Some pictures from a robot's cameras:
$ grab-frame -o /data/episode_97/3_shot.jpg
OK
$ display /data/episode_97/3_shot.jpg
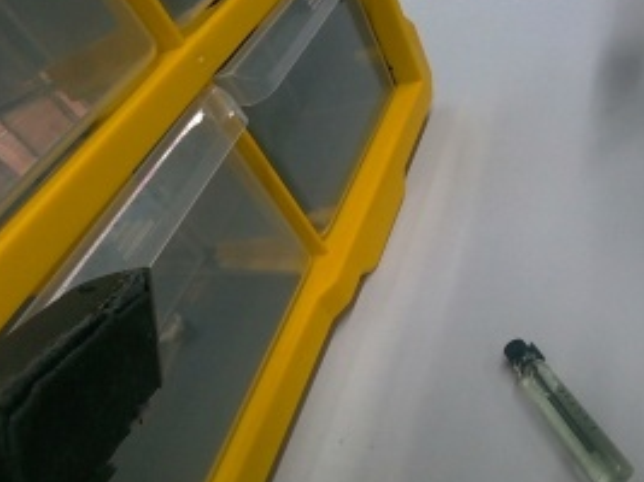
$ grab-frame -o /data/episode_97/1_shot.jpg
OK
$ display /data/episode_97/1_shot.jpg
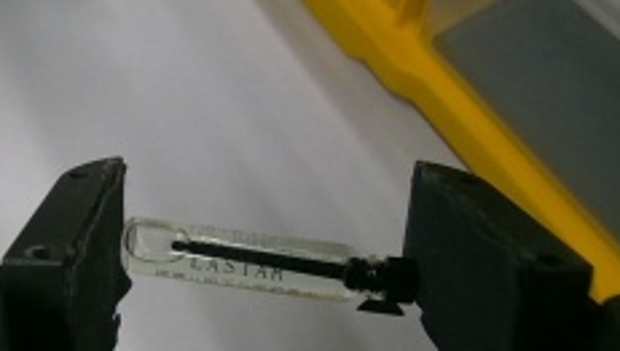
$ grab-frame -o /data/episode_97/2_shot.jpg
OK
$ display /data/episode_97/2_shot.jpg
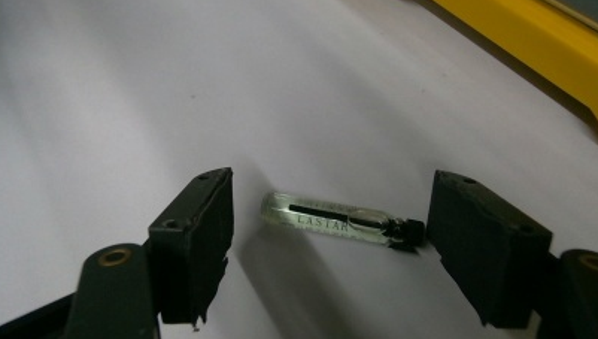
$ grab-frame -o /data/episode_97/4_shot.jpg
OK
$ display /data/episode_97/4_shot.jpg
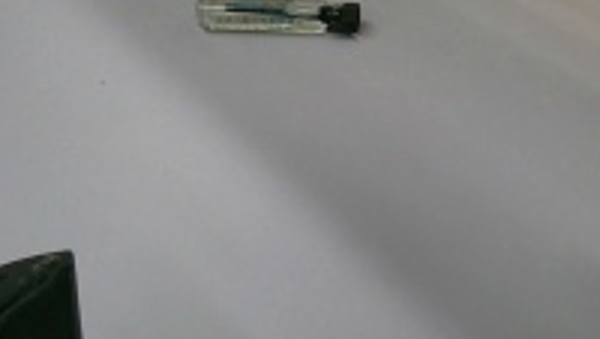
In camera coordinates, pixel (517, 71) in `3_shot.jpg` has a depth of 28.6 cm.
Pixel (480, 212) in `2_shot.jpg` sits 7.0 cm from the camera.
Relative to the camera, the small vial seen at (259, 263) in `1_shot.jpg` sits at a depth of 9.8 cm.
